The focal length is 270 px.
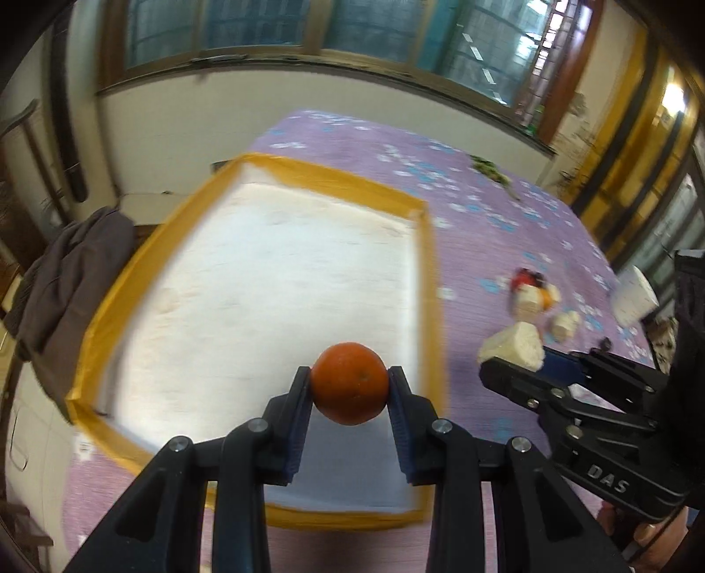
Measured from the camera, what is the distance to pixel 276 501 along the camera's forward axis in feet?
0.421

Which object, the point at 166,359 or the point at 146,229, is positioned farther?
the point at 146,229

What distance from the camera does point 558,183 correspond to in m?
1.128

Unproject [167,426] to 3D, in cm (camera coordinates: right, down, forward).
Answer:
(-11.7, 8.0, 13.4)

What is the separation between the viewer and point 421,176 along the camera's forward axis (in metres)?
0.427

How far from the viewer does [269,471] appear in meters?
0.064

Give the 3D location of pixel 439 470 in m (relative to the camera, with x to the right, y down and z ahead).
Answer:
(0.026, 0.048, 0.064)

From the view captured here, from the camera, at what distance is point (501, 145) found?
1.061m

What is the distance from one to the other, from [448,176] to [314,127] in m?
0.289

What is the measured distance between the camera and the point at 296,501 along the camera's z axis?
0.432 ft

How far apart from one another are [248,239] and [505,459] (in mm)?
255

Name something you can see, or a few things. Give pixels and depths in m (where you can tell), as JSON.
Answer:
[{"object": "yellow-rimmed white tray", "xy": [334, 176], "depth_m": 0.288}, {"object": "white cup", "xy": [632, 296]}]

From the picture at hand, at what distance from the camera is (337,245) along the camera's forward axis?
267 millimetres

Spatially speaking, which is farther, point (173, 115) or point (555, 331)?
point (173, 115)

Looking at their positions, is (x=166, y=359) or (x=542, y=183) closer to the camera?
(x=166, y=359)

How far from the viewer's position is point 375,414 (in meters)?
0.104

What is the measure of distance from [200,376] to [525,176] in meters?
1.684

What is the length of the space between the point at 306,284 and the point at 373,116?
1191 mm
